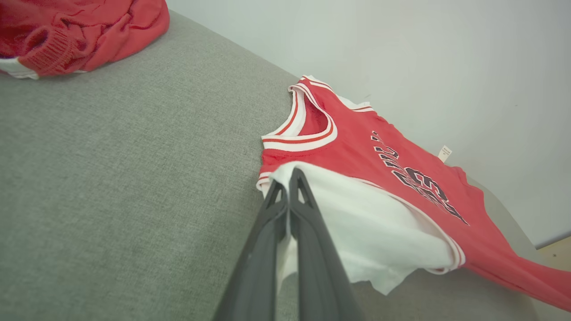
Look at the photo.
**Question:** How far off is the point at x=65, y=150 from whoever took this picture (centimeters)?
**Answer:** approx. 14.4 cm

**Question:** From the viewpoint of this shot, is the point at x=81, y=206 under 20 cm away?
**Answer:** yes

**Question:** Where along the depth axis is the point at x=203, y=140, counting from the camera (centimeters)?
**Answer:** approx. 19.8 cm

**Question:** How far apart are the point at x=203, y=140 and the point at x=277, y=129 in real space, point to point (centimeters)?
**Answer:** approx. 8.6 cm

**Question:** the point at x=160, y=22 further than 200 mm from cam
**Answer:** yes

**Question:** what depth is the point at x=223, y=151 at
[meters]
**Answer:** approx. 0.201 m

